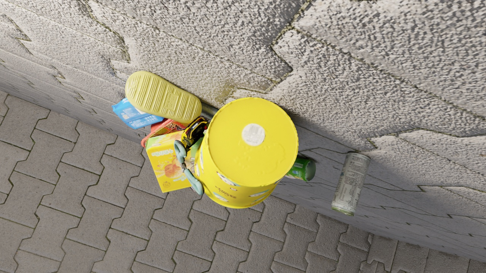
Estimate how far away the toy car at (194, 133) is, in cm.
86.5
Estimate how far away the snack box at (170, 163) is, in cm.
100.6
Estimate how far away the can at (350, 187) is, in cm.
84.3
